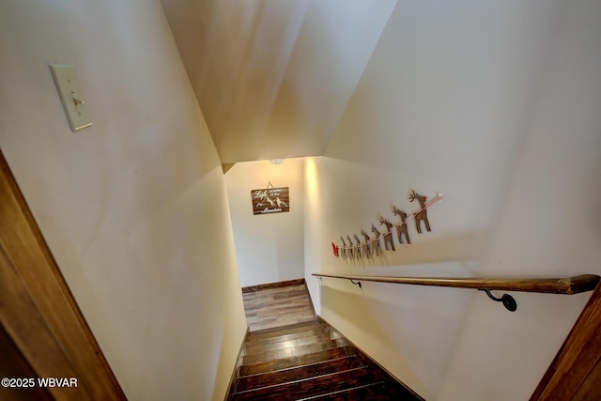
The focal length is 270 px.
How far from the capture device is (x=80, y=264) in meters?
0.56

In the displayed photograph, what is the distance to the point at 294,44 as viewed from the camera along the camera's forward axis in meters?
1.58

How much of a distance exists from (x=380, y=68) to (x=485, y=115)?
83 cm

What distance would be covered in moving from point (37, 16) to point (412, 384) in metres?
1.91

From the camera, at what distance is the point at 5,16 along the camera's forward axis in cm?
44

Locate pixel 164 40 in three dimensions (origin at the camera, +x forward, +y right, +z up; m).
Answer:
(1.27, -0.64, 0.75)

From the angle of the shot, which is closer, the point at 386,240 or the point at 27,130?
the point at 27,130

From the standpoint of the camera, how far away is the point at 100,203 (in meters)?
0.64

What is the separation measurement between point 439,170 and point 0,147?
1.13m

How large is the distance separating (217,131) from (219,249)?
96 cm

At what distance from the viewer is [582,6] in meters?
0.52

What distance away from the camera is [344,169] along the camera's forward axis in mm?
2184

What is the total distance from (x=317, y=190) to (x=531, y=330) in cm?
273

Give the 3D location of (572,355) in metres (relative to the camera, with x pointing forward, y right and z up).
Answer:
(0.54, 0.55, -0.31)

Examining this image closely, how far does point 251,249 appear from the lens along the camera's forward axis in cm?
482

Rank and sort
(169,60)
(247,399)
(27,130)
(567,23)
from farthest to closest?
(247,399)
(169,60)
(567,23)
(27,130)

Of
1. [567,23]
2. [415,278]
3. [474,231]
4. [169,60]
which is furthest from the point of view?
[169,60]

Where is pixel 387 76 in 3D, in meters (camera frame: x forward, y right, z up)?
(1.36, 0.44, 0.63)

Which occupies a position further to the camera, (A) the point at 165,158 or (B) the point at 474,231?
(A) the point at 165,158

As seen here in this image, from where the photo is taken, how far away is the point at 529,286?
63 cm

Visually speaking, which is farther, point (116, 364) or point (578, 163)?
point (116, 364)

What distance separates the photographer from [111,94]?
0.75 meters

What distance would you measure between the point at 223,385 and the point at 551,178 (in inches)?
79.6
